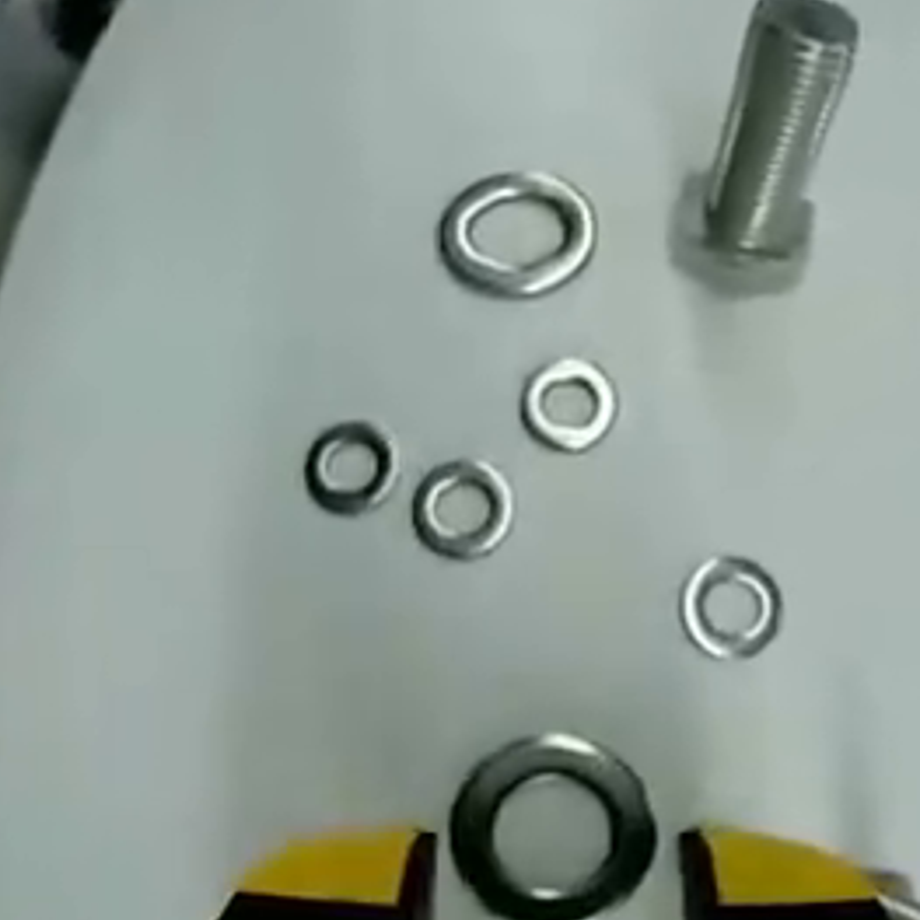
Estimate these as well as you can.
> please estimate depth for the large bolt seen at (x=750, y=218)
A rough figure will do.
13 cm
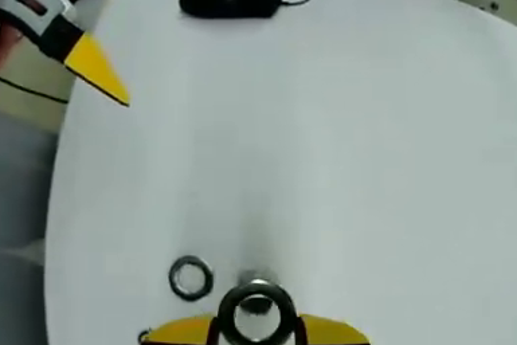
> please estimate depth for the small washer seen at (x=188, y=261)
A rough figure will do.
21 cm
